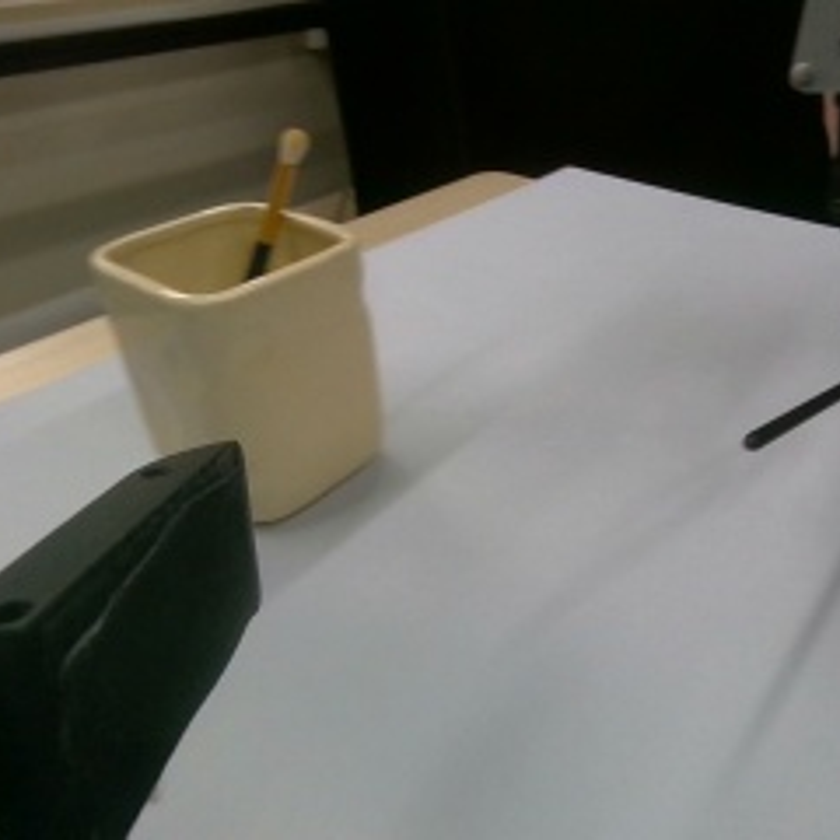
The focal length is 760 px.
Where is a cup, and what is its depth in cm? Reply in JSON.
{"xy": [246, 351], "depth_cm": 27.3}
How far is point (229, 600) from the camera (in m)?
0.084
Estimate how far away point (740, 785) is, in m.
0.232
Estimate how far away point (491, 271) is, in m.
0.538
